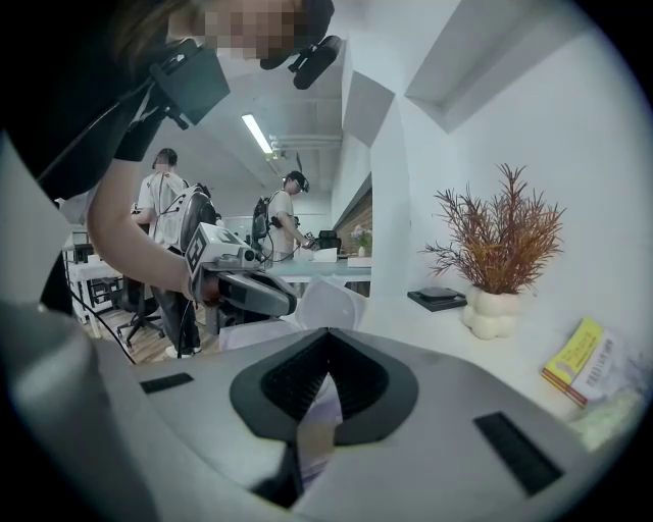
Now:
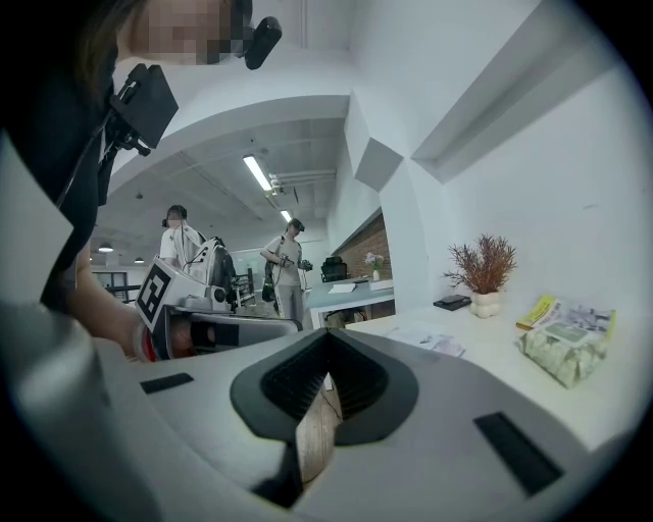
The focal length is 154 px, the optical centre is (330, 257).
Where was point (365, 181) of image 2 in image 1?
[358, 136]
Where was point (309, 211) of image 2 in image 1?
[314, 182]
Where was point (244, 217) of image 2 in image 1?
[245, 181]
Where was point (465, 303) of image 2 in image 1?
[456, 303]
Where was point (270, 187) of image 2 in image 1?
[271, 149]
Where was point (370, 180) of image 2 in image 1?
[362, 133]
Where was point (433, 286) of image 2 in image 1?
[411, 269]
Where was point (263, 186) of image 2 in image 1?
[263, 148]
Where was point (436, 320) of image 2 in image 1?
[397, 321]
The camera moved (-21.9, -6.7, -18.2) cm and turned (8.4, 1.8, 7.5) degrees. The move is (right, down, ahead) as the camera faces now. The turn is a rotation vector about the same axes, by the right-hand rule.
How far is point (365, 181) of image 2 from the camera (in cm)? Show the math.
Same point in image 1: (358, 136)
Lens distortion: too large to triangulate
Estimated depth ≈ 102.9 cm
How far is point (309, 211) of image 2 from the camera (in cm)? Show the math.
Same point in image 1: (314, 182)
Lens distortion: small
Without the rotation = (314, 182) rotated by (-8.4, -1.8, -7.5) degrees = (302, 211)
Parallax in x = 302 - 309 = -7 px, too small to triangulate
Estimated depth ≈ 465.3 cm
